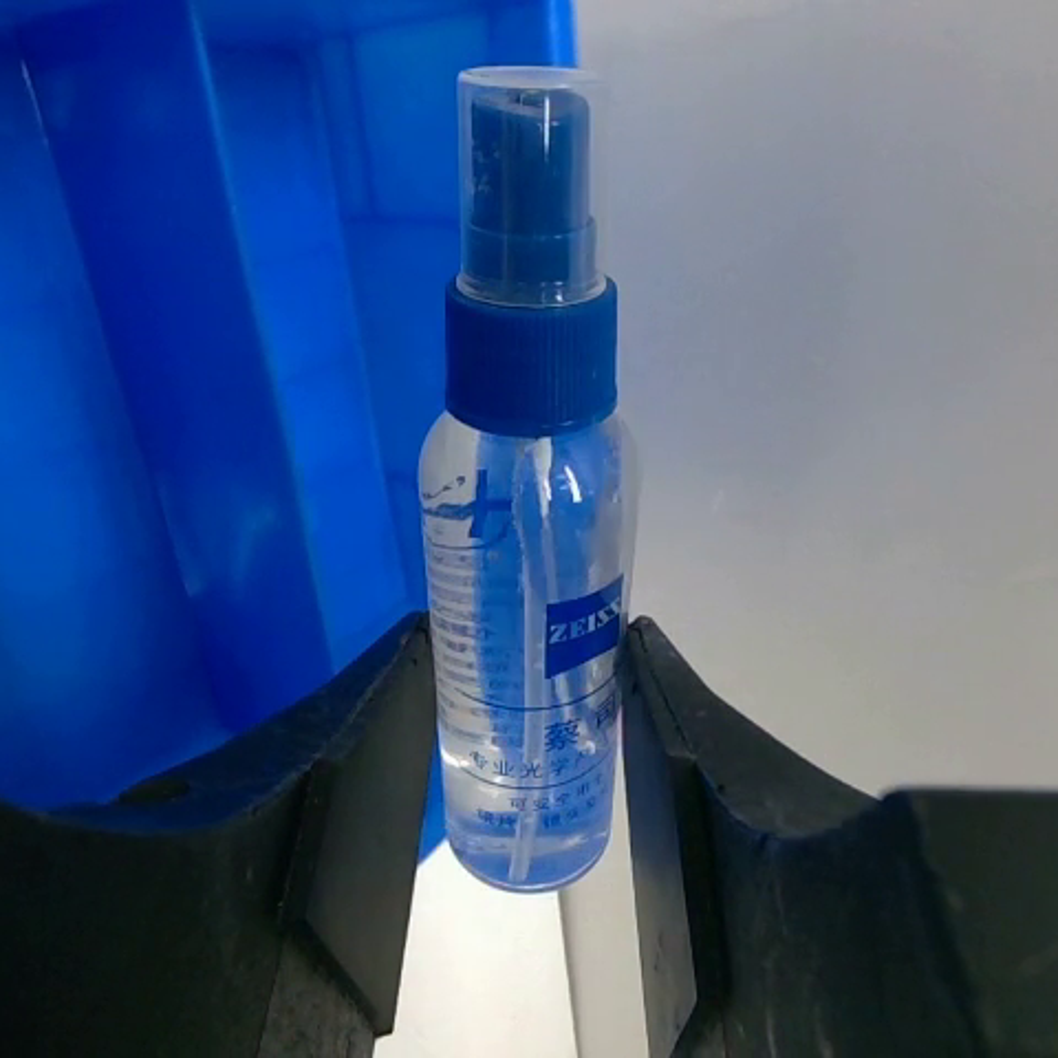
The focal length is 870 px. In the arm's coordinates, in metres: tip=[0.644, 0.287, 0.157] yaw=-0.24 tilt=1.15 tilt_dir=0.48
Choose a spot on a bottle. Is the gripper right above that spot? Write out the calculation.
Bottle: at (525, 508)
Spot straight below the gripper: (115, 543)
Error right in the picture: about -0.026 m (measured in the arm's xy plane; from this camera angle, the point appears right of the landing spot)
Error up in the picture: about 0.029 m
Picture right, in the arm's axes = (cos(yaw), sin(yaw)) = (cos(-0.24), sin(-0.24)) = (0.971, -0.238)
Picture up, in the arm's axes = (-sin(yaw), cos(yaw)) = (0.238, 0.971)
Move = error right * picture right + error up * picture up = -0.026 * (0.971, -0.238) + 0.029 * (0.238, 0.971) = (-0.018, 0.034) m
New position = tip + move = (0.644, 0.287) + (-0.018, 0.034) = (0.626, 0.321) m
Length of the move = sqrt((-0.018)^2 + 0.034^2) = 0.038 m
Lined up (within 0.02 m)? 0.038 >= 0.02, so no
